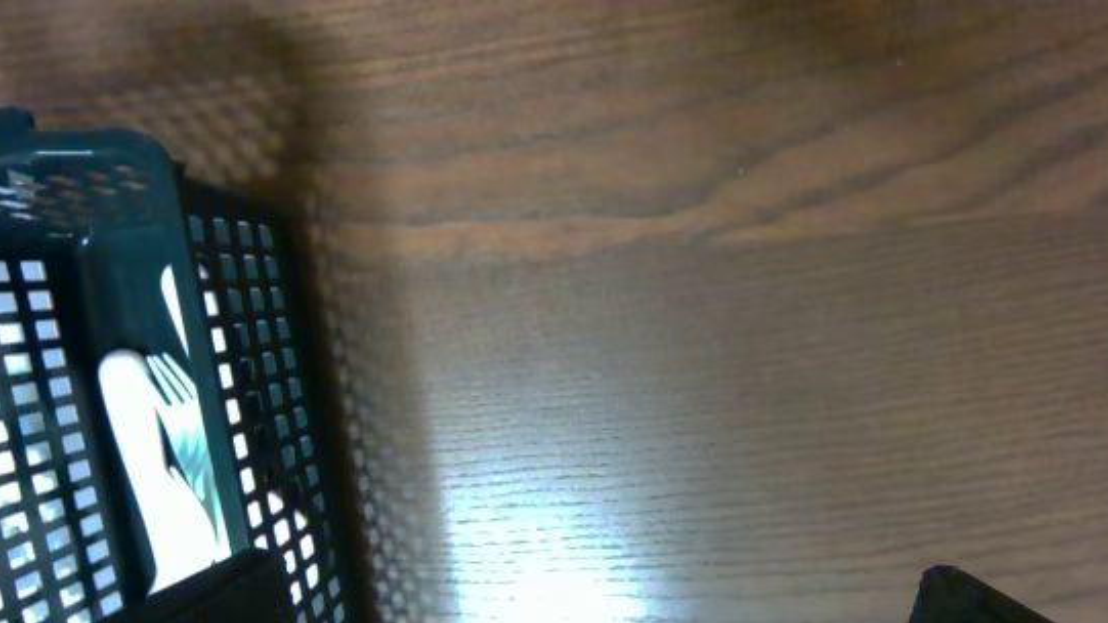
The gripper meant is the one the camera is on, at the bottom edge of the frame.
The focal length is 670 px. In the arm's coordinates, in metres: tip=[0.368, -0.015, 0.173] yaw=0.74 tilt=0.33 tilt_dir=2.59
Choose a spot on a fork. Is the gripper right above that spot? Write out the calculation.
Fork: pixel (177, 400)
Where the gripper would land: (638, 399)
Gap right in the image: about -0.201 m
Gap up in the image: about -0.003 m
Image right, in the arm's axes = (cos(yaw), sin(yaw)) = (cos(0.74), sin(0.74)) = (0.738, 0.674)
Image up, in the arm's axes = (-sin(yaw), cos(yaw)) = (-0.674, 0.738)
Move = gap right * image right + gap up * image up = -0.201 * (0.738, 0.674) + (-0.003) * (-0.674, 0.738) = (-0.146, -0.138) m
Goal = tip + move = (0.368, -0.015) + (-0.146, -0.138) = (0.222, -0.153) m
Distance to move = sqrt((-0.146)^2 + (-0.138)^2) = 0.201 m
Lined up (within 0.02 m)? 0.201 >= 0.02, so no
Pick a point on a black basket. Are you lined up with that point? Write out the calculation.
Black basket: pixel (76, 212)
Where the gripper would land: (638, 399)
Gap right in the image: about -0.219 m
Gap up in the image: about 0.074 m
Image right, in the arm's axes = (cos(yaw), sin(yaw)) = (cos(0.74), sin(0.74)) = (0.738, 0.674)
Image up, in the arm's axes = (-sin(yaw), cos(yaw)) = (-0.674, 0.738)
Move = gap right * image right + gap up * image up = -0.219 * (0.738, 0.674) + 0.074 * (-0.674, 0.738) = (-0.211, -0.093) m
Goal = tip + move = (0.368, -0.015) + (-0.211, -0.093) = (0.157, -0.108) m
Distance to move = sqrt((-0.211)^2 + (-0.093)^2) = 0.231 m
Lined up (within 0.02 m)? 0.231 >= 0.02, so no
